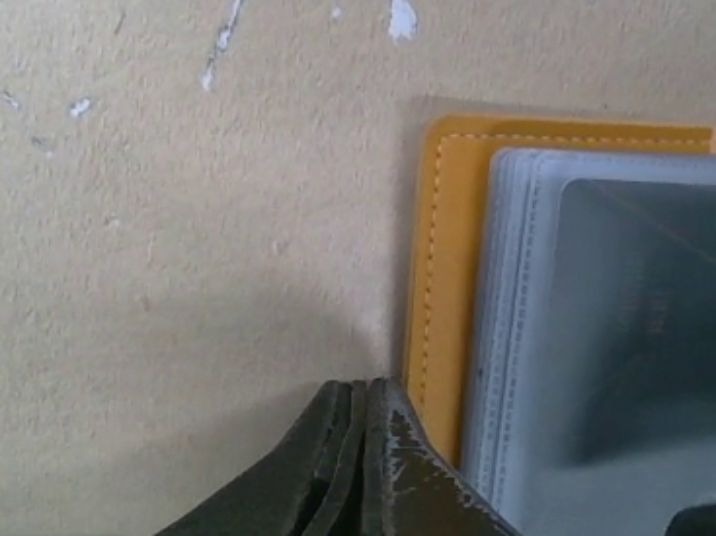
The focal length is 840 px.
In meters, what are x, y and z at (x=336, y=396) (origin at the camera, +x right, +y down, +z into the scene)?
(-0.003, 0.020, 0.131)

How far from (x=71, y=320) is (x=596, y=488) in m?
0.098

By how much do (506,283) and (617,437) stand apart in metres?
0.037

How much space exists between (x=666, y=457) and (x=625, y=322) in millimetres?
29

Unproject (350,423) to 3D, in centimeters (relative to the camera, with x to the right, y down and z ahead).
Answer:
(-0.1, 2.2, 11.7)

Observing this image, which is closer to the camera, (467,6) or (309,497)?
(309,497)

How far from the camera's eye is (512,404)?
152 millimetres

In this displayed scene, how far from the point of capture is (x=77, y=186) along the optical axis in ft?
0.440

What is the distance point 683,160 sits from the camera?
0.152m

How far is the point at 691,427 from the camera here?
0.157 m

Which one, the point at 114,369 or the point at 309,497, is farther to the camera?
the point at 114,369

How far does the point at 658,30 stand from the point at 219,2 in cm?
7.9

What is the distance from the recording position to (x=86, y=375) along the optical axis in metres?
0.142

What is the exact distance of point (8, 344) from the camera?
138mm

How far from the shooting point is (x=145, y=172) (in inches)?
5.35

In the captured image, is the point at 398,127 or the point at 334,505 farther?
the point at 398,127

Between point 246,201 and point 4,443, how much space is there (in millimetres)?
56

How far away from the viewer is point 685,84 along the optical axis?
15.3 cm

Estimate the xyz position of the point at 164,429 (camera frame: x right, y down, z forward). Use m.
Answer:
(-0.033, 0.028, 0.147)

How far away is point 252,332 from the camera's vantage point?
0.480 ft

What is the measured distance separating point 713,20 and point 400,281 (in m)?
0.076
